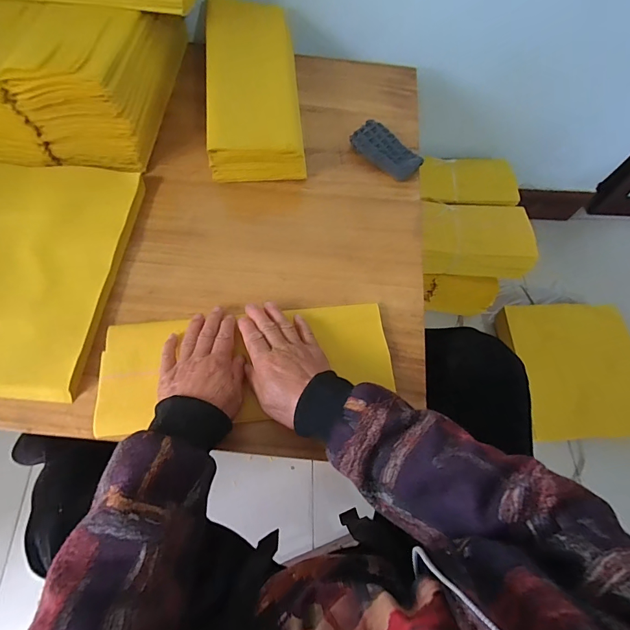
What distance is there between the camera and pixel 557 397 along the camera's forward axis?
0.882 meters

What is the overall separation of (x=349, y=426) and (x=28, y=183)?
0.530m

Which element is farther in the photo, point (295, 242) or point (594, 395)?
point (594, 395)

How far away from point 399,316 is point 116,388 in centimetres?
33.3

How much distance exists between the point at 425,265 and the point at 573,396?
1.534 feet

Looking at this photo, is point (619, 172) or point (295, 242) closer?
point (295, 242)

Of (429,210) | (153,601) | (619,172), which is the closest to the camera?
(153,601)

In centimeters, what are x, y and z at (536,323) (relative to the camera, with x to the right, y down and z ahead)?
(52.4, 1.9, 88.5)

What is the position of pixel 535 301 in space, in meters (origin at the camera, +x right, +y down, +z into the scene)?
(0.584, -0.037, 0.994)

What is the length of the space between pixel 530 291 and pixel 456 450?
852mm

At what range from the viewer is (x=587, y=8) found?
838 millimetres

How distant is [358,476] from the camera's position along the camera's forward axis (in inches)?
12.34

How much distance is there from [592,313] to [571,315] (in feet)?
0.128

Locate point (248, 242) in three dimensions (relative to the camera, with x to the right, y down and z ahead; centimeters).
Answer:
(-8.9, -9.6, 50.0)

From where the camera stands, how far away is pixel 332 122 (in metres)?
0.590

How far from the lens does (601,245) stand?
47.62 inches

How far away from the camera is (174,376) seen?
377 mm

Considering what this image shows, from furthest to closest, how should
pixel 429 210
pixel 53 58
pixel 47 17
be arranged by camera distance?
pixel 429 210, pixel 47 17, pixel 53 58

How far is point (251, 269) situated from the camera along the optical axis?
1.586 ft

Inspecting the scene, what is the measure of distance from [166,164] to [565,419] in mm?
978

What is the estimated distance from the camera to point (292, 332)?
0.411 metres

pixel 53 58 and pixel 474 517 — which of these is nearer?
pixel 474 517

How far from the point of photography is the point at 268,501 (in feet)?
2.670
